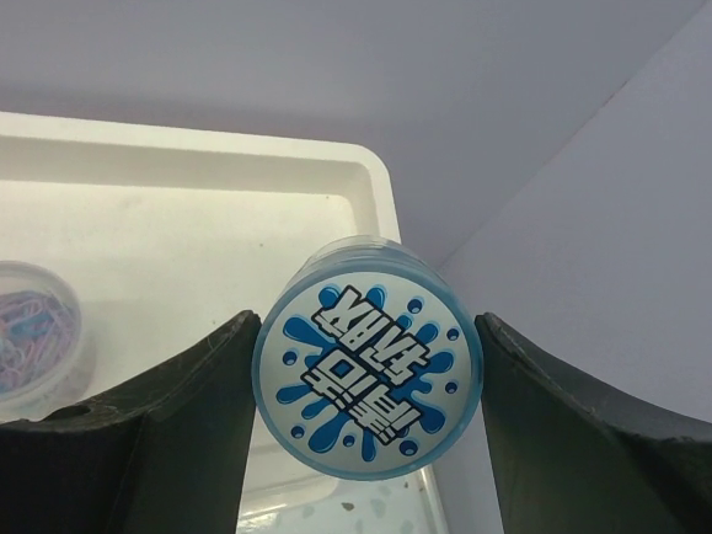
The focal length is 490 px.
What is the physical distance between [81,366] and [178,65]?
16.0 cm

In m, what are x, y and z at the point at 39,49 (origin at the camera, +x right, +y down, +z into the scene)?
(-0.149, -0.102, 0.231)

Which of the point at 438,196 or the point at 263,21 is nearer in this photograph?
the point at 263,21

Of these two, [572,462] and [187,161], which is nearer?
[572,462]

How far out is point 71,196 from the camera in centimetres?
28.1

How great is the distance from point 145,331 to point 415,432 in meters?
0.188

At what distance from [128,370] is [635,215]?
0.340m

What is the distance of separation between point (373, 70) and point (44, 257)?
20.9cm

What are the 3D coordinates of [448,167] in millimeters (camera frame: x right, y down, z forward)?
(74, -79, 386)

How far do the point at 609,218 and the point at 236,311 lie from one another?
0.277 m

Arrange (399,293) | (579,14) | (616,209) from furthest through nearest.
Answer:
1. (616,209)
2. (579,14)
3. (399,293)

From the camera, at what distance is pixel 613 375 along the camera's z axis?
354 mm

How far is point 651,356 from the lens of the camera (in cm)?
32.7

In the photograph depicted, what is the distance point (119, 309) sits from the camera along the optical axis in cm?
26.3

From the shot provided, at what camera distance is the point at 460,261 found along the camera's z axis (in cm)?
52.2

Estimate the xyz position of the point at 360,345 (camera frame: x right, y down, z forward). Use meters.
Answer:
(0.001, 0.019, 0.120)

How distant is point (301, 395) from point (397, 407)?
0.081ft

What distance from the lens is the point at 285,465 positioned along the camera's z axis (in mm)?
247

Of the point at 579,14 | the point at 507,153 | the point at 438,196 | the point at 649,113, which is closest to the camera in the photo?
the point at 579,14

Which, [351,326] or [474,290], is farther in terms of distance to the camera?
[474,290]

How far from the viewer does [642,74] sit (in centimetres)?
32.7

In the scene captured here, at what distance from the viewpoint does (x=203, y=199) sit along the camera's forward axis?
1.016 ft

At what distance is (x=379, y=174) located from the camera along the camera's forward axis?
323mm
